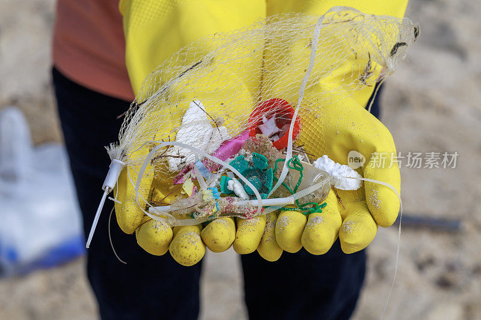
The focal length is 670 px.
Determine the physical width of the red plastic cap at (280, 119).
roughly 3.7 centimetres
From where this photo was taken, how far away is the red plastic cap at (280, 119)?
roughly 49.6 centimetres
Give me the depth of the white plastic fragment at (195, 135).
roughly 47.4 centimetres
